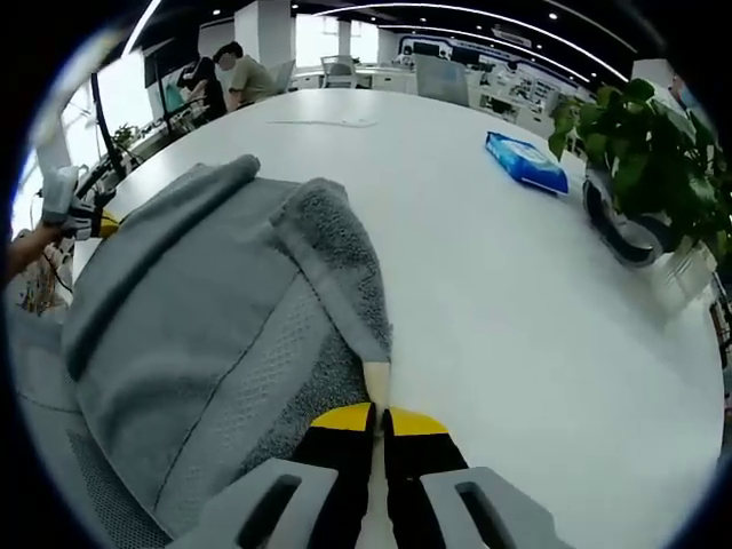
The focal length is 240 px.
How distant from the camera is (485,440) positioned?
0.351ft

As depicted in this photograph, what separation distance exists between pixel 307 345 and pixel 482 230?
185 mm

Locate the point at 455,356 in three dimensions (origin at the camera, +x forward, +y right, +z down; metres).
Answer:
(0.138, 0.049, 0.039)

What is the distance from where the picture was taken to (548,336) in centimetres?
14.6

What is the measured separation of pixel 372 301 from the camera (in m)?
0.14

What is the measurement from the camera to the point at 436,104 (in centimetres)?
63.8

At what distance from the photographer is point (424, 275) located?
0.17m

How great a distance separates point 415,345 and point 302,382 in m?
0.07

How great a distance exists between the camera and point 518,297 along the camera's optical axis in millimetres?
165

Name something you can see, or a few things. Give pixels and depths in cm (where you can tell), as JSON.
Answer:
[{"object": "table", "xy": [515, 310], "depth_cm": 15.9}, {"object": "potted green plant", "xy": [639, 149]}, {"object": "blue packet", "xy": [524, 161], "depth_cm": 27.6}, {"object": "towel", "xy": [193, 331], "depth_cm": 12.3}]

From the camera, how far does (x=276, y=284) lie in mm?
151

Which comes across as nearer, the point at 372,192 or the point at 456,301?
the point at 456,301

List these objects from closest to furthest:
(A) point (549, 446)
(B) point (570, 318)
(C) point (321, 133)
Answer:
(A) point (549, 446), (B) point (570, 318), (C) point (321, 133)

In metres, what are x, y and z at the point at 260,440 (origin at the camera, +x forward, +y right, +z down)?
(0.093, -0.057, 0.074)

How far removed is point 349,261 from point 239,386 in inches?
3.92

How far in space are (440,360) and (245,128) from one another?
25.60 inches

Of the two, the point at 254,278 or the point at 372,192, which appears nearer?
the point at 254,278

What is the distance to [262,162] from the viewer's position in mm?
287
